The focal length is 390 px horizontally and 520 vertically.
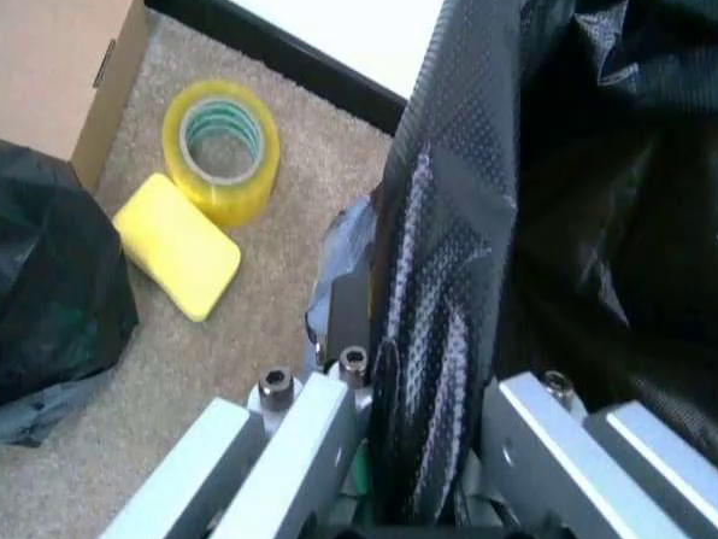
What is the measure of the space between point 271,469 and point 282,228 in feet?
1.281

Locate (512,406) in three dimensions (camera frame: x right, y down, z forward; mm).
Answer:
(32, 22, 82)

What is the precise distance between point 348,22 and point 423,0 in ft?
0.283

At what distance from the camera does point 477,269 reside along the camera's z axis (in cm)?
9.4

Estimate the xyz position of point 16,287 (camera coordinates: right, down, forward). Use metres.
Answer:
(-0.213, 0.008, 0.238)

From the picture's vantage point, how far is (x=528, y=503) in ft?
0.262

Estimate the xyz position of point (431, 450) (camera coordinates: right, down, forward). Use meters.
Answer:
(0.017, 0.032, 0.091)

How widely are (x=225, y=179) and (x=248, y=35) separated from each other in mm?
168

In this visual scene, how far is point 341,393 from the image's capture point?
0.086 meters

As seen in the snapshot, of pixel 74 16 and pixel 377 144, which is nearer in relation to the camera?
pixel 74 16

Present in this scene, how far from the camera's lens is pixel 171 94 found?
0.455 meters

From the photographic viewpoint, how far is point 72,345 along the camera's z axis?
283 millimetres

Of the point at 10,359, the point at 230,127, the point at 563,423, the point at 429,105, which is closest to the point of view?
the point at 563,423

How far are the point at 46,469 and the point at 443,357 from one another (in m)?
0.370

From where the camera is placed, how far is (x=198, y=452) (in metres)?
0.073

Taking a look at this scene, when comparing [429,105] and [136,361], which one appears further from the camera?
[136,361]

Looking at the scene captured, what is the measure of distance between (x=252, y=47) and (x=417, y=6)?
0.212 meters

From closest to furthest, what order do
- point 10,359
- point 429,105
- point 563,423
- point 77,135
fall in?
point 563,423
point 429,105
point 10,359
point 77,135

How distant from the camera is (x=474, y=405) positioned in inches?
3.60

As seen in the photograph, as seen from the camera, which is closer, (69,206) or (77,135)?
(69,206)

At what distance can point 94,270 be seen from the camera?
0.280 meters

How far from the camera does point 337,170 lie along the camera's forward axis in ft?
1.623
